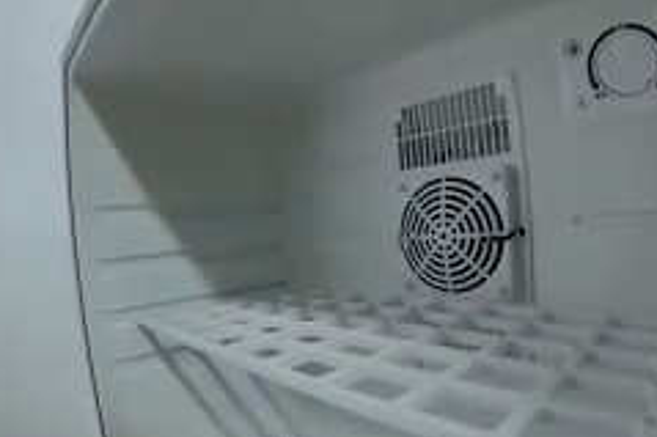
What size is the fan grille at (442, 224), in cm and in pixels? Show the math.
Real size: about 7.6 cm
Opposite edges: (416, 192), (488, 279)
Apparent size = sqrt((488 - 416)^2 + (279 - 192)^2) = 113 px
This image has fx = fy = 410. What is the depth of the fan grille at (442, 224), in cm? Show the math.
Distance = focal length * real size / apparent size = 410 * 7.6 / 113 = 27.6 cm
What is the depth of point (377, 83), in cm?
30.2
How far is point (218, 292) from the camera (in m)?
0.345
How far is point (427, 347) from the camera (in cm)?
17.4
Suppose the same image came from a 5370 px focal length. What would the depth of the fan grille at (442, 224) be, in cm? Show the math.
Distance = focal length * real size / apparent size = 5370 * 7.6 / 113 = 361.2 cm
